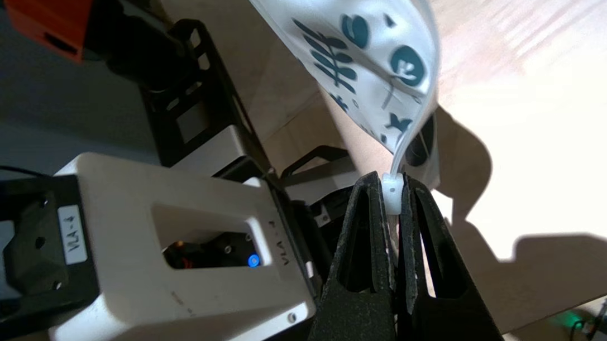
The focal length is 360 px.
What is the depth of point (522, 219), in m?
0.191
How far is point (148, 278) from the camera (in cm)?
26.5
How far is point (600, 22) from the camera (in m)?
0.193
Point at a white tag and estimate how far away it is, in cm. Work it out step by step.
Pixel: (68, 212)
Edge pixels: (67, 206), (77, 263)
Apparent span = √((77 - 67)² + (263 - 206)²) = 58 px
Physical span ≈ 4.0 cm
Depth = focal length × physical span / apparent span = 360 × 4.0 / 58 = 24.8 cm
